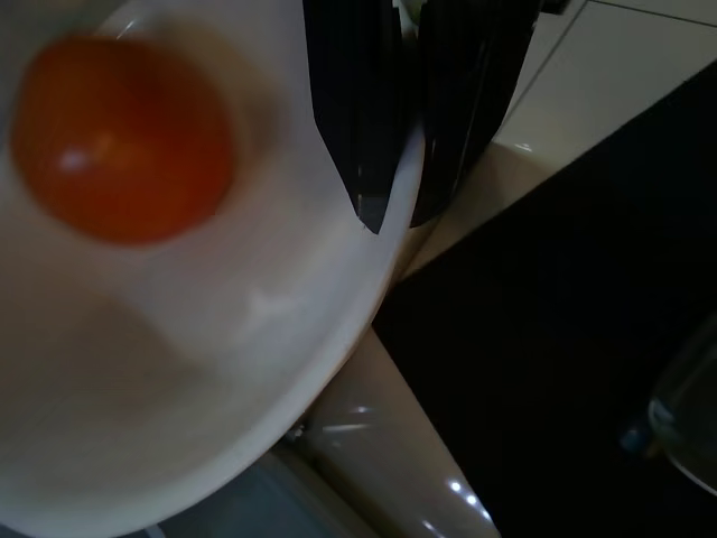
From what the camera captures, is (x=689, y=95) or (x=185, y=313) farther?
(x=689, y=95)

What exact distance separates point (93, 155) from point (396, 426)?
0.650 m

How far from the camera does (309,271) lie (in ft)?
0.378

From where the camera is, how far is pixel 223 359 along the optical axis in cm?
12.2

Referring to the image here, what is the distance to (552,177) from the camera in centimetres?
64.6

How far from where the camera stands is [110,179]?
0.108m

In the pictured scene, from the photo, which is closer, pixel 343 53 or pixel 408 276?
pixel 343 53

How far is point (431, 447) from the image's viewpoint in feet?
2.144

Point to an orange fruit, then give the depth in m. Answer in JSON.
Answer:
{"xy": [122, 136], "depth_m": 0.105}

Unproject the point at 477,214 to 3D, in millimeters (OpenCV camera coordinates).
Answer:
(187, -98, 686)

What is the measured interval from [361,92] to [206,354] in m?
0.089

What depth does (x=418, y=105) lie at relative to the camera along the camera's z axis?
7.0cm

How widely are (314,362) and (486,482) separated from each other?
1.985 feet

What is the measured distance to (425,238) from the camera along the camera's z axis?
0.714 metres

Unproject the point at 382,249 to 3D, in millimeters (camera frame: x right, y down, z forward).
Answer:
(5, -5, 80)

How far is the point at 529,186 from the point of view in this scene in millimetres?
661

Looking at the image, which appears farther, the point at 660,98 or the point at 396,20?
the point at 660,98

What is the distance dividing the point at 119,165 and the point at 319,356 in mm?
70
